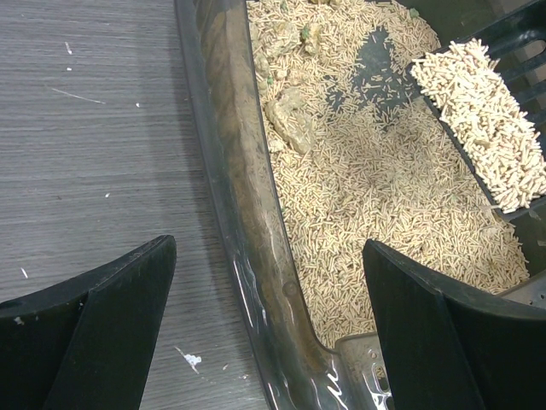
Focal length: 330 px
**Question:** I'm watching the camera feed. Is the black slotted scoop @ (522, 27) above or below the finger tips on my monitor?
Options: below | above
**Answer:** above

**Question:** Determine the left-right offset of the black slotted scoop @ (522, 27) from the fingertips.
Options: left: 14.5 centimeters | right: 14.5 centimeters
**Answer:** right: 14.5 centimeters

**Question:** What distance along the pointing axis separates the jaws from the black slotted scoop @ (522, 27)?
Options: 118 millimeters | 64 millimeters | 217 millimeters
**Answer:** 118 millimeters

